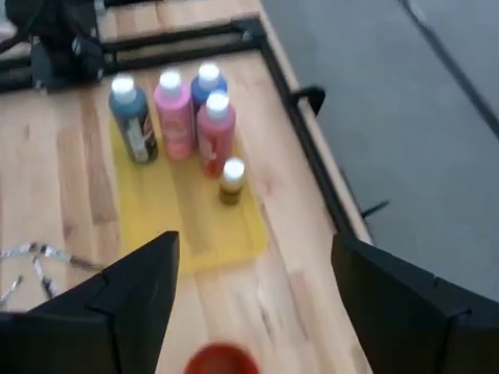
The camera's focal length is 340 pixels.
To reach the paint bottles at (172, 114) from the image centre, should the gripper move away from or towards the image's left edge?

towards

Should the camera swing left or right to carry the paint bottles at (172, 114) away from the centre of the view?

right

